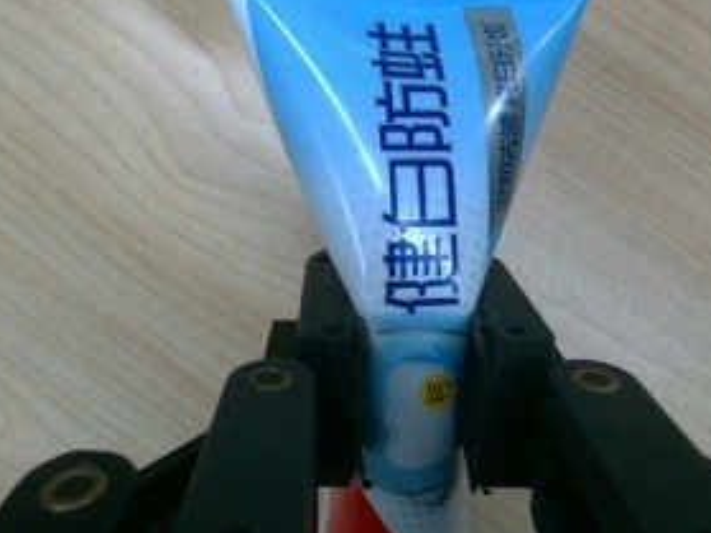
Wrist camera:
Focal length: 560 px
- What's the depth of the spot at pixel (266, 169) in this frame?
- About 168 mm
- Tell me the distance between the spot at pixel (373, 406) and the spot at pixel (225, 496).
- About 38 mm
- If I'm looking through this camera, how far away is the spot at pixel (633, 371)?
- About 159 mm
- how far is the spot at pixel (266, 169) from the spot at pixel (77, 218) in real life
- About 60 mm
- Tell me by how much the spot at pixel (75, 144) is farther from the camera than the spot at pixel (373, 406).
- About 85 mm
